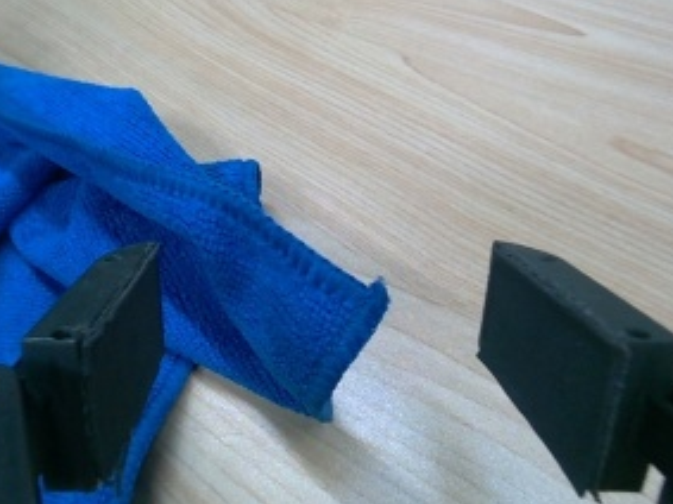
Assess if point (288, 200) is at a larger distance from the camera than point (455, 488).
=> Yep
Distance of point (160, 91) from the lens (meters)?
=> 0.233 m
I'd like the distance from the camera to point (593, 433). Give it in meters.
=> 0.075 m
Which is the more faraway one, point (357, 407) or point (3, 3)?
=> Point (3, 3)
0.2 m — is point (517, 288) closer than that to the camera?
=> Yep
